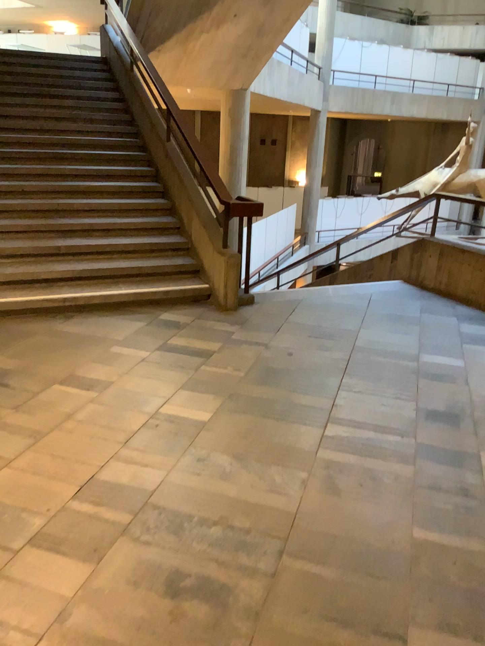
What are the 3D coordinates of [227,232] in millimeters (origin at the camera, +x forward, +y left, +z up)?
(4703, 124, 732)

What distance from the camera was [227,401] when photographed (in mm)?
3121

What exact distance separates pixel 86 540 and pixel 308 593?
0.84 m

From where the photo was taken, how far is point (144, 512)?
2.18m

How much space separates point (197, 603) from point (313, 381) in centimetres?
185

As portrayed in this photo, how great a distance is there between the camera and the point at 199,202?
4.90 metres

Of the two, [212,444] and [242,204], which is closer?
[212,444]

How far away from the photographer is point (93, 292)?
4.52 m

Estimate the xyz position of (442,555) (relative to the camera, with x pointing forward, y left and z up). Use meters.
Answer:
(2.02, -0.75, -0.90)

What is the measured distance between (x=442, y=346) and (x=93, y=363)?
2567mm

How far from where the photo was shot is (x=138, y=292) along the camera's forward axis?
4672mm

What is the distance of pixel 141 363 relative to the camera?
3568 mm

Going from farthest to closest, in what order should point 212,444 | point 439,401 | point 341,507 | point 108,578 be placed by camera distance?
point 439,401 → point 212,444 → point 341,507 → point 108,578

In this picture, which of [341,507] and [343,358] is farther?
[343,358]

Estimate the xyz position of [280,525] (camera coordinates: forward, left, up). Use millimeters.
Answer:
(2143, -155, -833)

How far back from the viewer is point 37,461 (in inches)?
97.3

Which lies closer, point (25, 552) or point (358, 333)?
point (25, 552)

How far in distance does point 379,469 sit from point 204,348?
1.68 metres

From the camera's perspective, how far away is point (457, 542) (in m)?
2.09

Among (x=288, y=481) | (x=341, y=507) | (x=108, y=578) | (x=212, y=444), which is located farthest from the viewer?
(x=212, y=444)

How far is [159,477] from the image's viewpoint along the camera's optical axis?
2404mm

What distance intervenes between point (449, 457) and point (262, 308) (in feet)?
7.78

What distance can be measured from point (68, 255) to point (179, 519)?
130 inches
